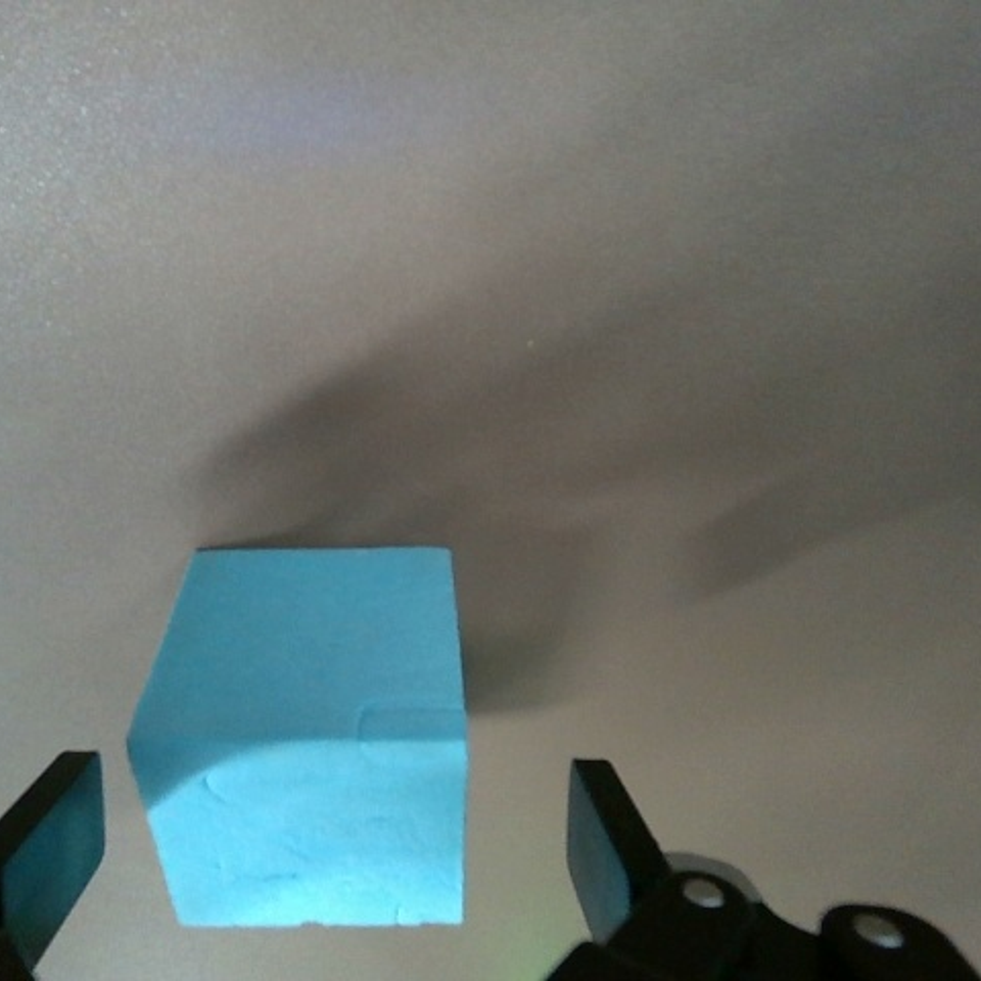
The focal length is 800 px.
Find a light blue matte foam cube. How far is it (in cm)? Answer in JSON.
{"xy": [295, 744], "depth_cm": 13.7}
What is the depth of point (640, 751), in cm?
22.0
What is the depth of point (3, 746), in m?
0.221
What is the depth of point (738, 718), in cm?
21.3
